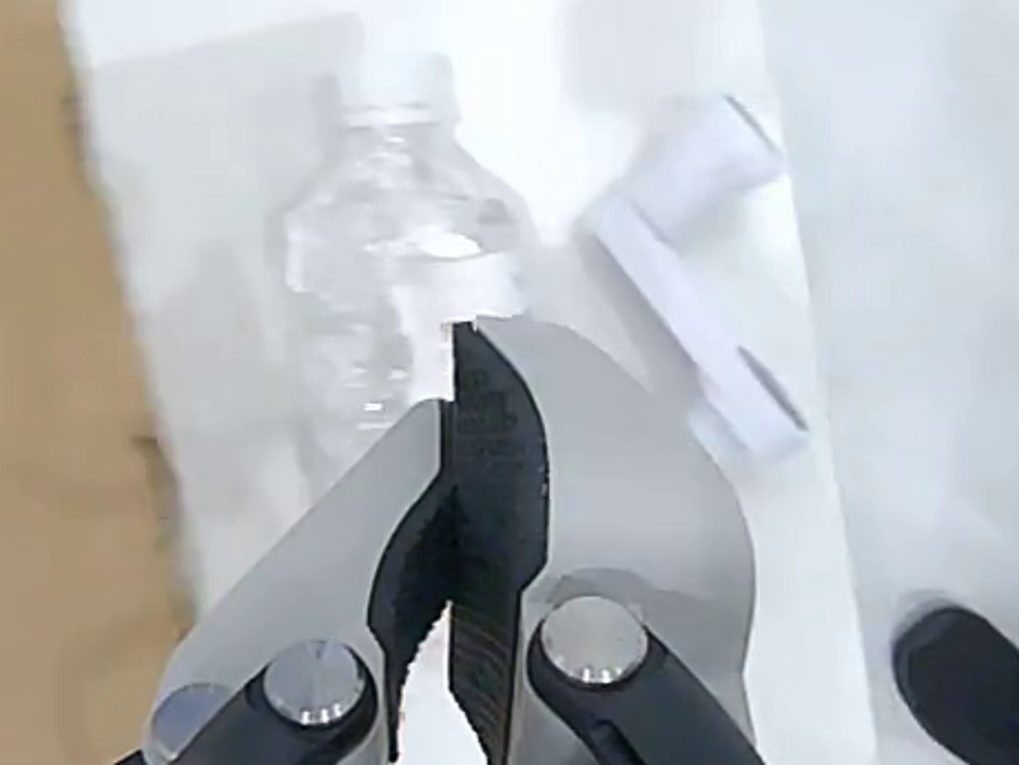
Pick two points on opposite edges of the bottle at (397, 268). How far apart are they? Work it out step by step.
Actual size ≈ 8.3 cm
Opposite edges: (282, 282), (524, 253)
Apparent size = √((524 − 282)² + (282 − 253)²) = 244 px
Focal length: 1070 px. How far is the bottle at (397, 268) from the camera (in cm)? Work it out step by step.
Depth = focal length × actual size ÷ apparent size = 1070 × 8.3 ÷ 244 = 36.4 cm
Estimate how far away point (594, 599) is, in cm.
9.0
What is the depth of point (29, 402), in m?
0.205
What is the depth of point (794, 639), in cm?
37.0
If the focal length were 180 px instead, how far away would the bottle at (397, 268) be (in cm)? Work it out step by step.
Depth = focal length × actual size ÷ apparent size = 180 × 8.3 ÷ 244 = 6.1 cm
